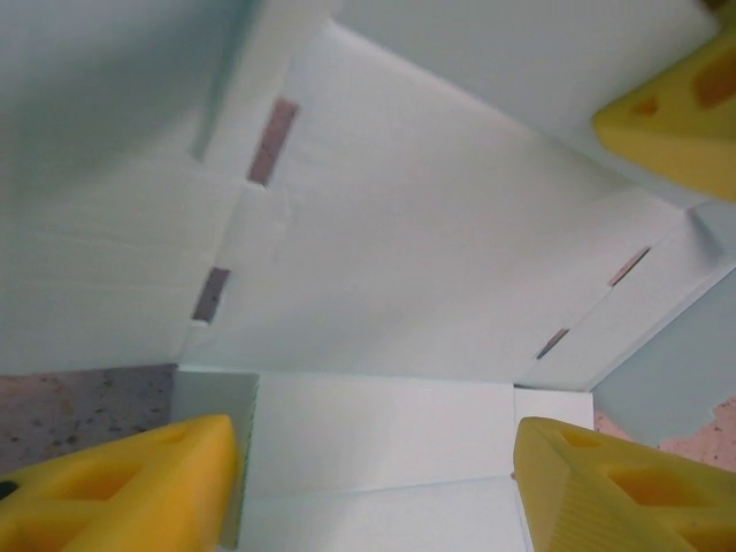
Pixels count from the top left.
### Quick check: how far is the slotted panels at [437, 230] from the flat panel at [380, 437]?
Approx. 8.1 centimeters.

### Checking: how far is the spot at [338, 491] from my camera right now?
Approx. 14.8 centimeters.

### Let me know the depth of the spot at [150, 528].
Approx. 6.2 centimeters.

### Can you tell if the flat panel at [380, 437] is closer to the camera than the slotted panels at [437, 230]? True or false?
False.

### Please report the distance between the lens and the spot at [664, 86].
Approx. 9.4 centimeters.

### How far from the camera would you say the spot at [25, 246] is?
Approx. 9.0 centimeters.

### Find the distance between the spot at [438, 245] and the spot at [664, 86].
Approx. 6.3 centimeters.

### Guess how far the spot at [36, 321] is from the lens.
Approx. 10.3 centimeters.

